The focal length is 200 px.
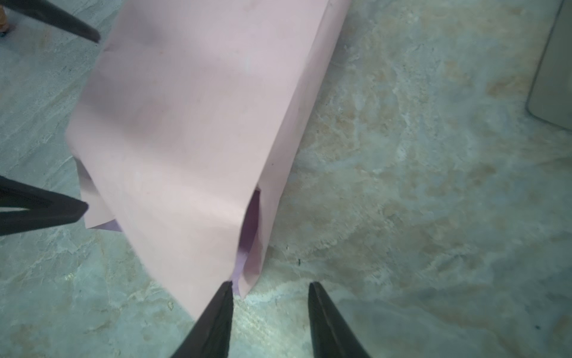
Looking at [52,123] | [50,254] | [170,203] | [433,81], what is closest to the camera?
[170,203]

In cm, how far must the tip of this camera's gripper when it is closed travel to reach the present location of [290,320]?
7.2

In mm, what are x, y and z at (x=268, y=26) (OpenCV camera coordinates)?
(-1, -75, 105)

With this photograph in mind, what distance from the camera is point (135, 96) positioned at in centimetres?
11.6

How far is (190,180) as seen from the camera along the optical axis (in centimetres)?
9.4

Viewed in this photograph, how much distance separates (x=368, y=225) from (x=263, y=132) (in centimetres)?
10.7

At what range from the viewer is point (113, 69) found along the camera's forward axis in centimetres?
12.6

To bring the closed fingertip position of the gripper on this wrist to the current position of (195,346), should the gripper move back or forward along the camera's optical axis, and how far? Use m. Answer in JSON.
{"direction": "back", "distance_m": 0.031}

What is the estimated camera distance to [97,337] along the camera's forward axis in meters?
0.179

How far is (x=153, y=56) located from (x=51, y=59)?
11.57 inches

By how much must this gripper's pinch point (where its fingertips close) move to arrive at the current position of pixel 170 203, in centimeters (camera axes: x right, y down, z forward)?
(-4.8, -3.9, 0.4)

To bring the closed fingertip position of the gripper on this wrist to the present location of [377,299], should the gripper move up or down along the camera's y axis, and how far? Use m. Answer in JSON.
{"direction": "down", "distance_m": 0.027}

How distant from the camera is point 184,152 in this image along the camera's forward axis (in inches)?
3.89

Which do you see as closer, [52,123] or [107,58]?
[107,58]

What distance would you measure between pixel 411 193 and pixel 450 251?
41mm

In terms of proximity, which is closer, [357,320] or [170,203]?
[170,203]

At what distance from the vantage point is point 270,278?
0.511 ft

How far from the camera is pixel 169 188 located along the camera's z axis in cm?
9.7

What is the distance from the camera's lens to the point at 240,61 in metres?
0.105

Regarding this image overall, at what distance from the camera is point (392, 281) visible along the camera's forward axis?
13.8 centimetres

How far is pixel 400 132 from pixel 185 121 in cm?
15.4

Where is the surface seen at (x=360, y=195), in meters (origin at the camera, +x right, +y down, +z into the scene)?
(0.068, 0.012, 0.153)

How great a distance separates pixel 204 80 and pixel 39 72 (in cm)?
34.6

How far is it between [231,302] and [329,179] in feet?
0.354

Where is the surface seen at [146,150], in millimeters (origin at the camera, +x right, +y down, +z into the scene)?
(-65, -14, 104)

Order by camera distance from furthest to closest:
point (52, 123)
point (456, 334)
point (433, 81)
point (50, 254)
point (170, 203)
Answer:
point (52, 123) → point (50, 254) → point (433, 81) → point (456, 334) → point (170, 203)

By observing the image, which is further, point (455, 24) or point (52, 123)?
point (52, 123)
